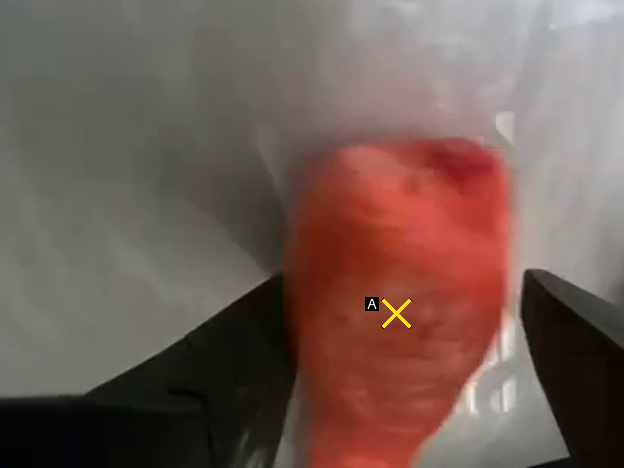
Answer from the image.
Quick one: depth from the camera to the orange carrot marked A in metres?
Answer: 0.08
